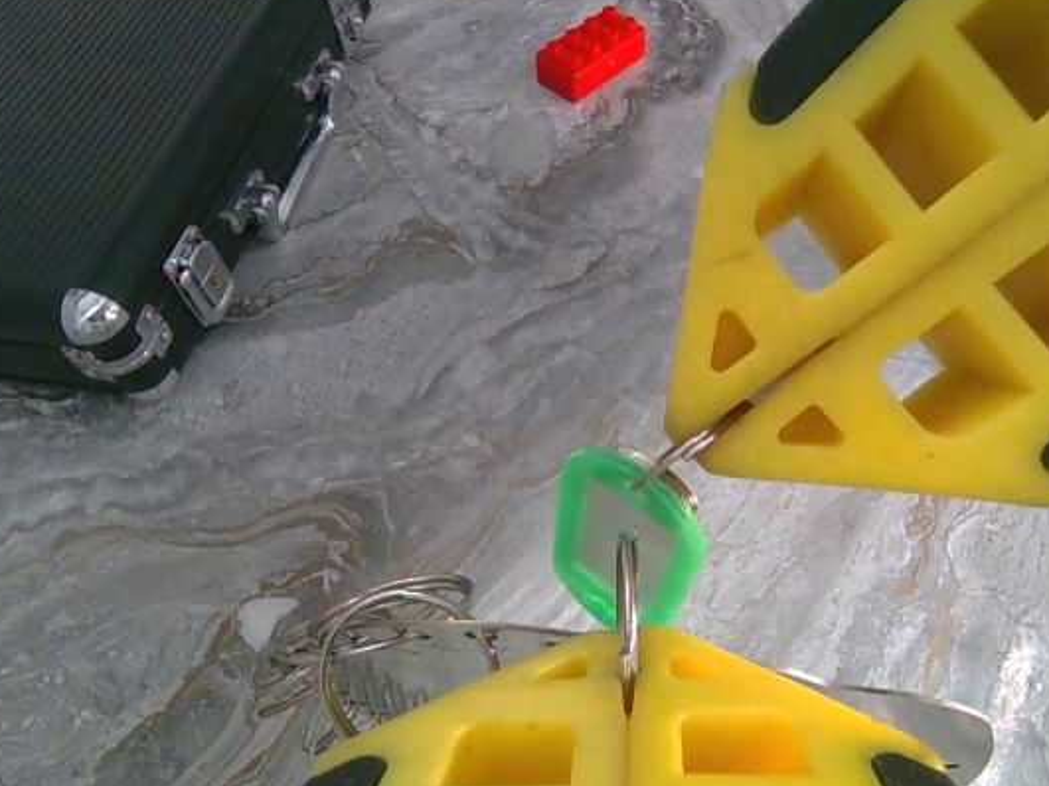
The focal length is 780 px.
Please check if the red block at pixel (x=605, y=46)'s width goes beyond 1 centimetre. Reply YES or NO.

YES.

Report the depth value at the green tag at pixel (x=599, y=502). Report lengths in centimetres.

10.9 centimetres.

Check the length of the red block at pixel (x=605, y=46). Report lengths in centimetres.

6.8 centimetres.

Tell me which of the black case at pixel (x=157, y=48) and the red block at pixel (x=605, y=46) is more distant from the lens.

The red block.

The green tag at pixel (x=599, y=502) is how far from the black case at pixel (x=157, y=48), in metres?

0.375 metres.

